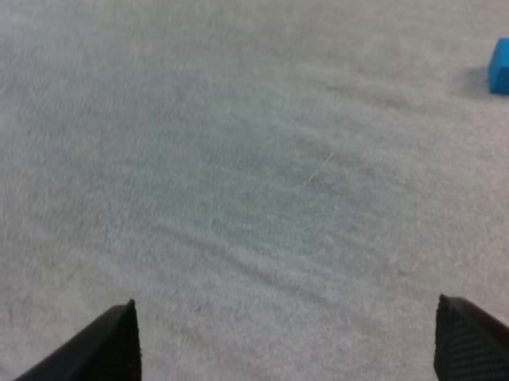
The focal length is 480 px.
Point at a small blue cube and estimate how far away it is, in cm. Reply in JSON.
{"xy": [495, 78], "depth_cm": 49.3}
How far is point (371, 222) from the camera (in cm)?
44.4
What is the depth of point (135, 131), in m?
0.53
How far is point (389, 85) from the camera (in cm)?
52.3
